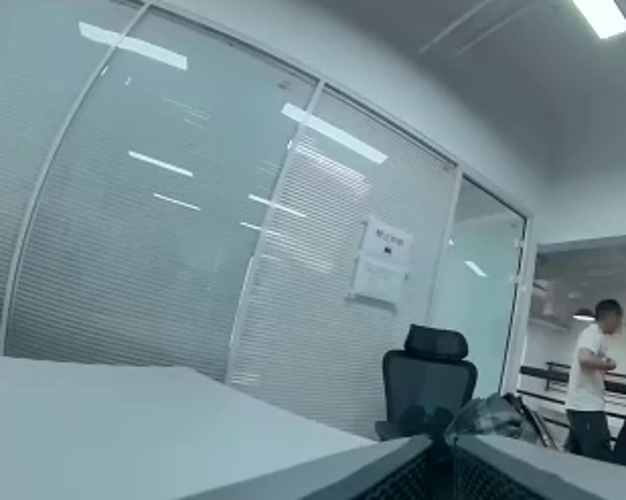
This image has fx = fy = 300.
the depth at point (169, 225)? Use m. Round it. Leave out the unit.
Answer:
1.5
how far away is point (580, 278) from the camera in this shot
Use m. Round it. Leave out the unit.
Answer:
2.4
Out of point (541, 241) and point (483, 409), which one is the farther away?
Answer:
point (541, 241)
So how far away from us is point (246, 211) in this picture? Use m. Round it. Leave out the unit.
Answer:
1.6
Depth estimate for point (205, 415), please. Use m. Round it. Leave out the unit.
Answer:
0.8
How far does point (446, 169) lie from the point of view of this shot? Use m. Round it. Leave out the unit.
Answer:
2.0
What is the Euclidean distance between point (580, 278) and point (446, 169)? Use m. Round it. Leave out the unit.
Answer:
2.2
